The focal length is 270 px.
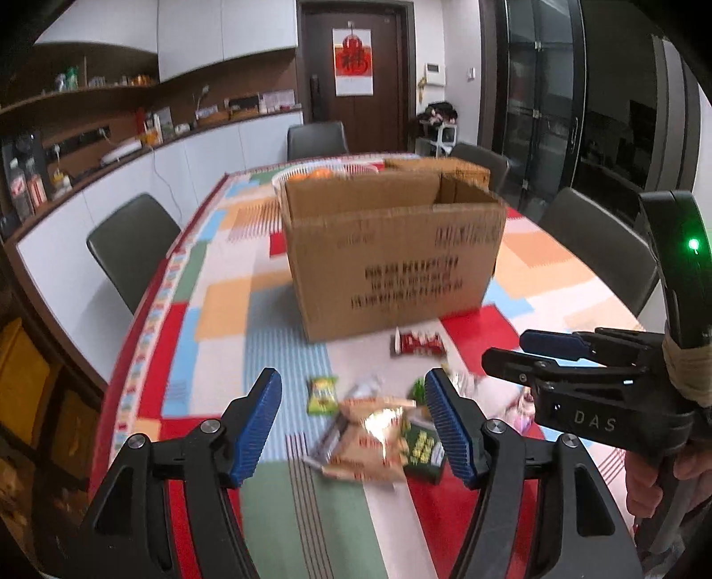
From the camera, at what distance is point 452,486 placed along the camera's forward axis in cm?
18.2

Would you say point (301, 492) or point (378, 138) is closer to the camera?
point (301, 492)

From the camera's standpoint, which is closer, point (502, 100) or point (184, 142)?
point (502, 100)

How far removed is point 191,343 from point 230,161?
1800 millimetres

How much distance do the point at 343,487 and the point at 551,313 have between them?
35.7 cm

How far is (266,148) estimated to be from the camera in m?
1.63

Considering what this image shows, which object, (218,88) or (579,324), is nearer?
(579,324)

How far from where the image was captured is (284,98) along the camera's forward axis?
5.192ft

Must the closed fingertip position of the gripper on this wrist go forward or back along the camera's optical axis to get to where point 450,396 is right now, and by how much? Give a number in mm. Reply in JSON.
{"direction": "back", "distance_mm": 38}

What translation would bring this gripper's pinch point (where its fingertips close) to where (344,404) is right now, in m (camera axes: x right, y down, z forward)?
(-0.007, 0.049, 0.085)

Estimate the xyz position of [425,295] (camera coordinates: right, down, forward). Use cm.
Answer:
(7.9, -0.8, 29.2)

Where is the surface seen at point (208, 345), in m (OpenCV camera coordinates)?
(-0.182, 0.053, 0.309)

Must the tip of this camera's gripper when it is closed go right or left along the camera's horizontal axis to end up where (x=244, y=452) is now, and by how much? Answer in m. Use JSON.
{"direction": "left", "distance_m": 0.034}

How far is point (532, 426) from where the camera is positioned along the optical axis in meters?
0.21

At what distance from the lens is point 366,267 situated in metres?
0.25

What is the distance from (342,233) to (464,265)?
0.14m

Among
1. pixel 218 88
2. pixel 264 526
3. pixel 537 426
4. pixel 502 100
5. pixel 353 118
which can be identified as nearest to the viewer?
pixel 264 526

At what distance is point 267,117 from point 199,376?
185.4 cm

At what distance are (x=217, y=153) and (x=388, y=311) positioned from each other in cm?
191.7

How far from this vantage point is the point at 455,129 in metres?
1.77

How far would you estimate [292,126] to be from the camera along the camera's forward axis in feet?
5.14

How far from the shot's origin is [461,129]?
173.2cm

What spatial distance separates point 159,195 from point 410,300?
4.994ft

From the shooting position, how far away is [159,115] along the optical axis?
4.487ft

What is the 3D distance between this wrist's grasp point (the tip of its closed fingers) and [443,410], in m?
0.05

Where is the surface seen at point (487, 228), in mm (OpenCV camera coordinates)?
(138, -76, 249)

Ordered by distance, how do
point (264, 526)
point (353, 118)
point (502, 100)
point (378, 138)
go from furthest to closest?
point (378, 138), point (353, 118), point (502, 100), point (264, 526)
